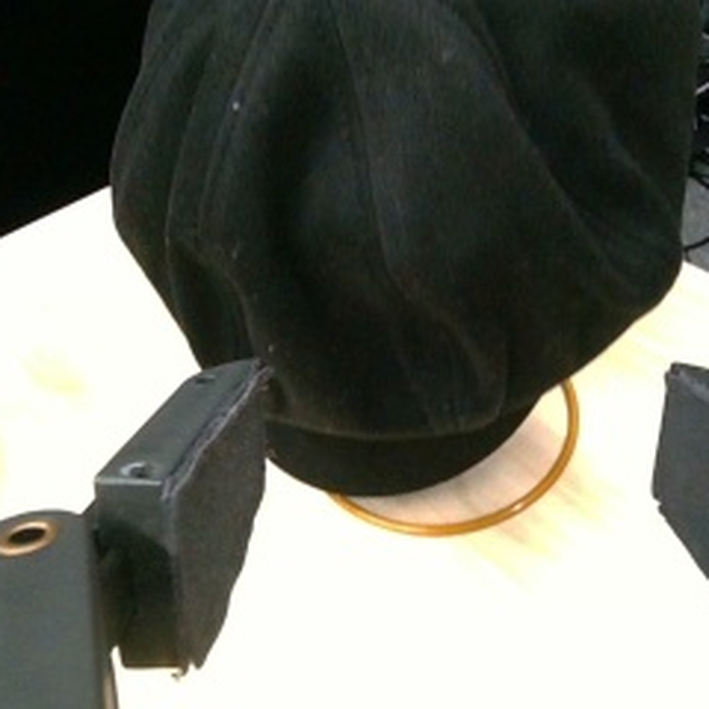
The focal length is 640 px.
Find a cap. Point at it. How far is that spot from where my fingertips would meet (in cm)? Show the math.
Where the fingertips would meet: at (448, 403), depth ≈ 11.2 cm
Cap: at (409, 223), depth ≈ 17.1 cm
Forward = object depth - fingertip depth = 17.1 - 11.2 = 5.9 cm
Right of the fingertips ≈ -0.6 cm
Down from the fingertips ≈ -4.4 cm
Total distance = √(forward² + right² + down²) = √(5.9² + (-0.6)² + (-4.4)²) = 7.4 cm
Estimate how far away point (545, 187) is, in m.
0.172
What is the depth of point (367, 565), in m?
0.312
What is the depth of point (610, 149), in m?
0.187
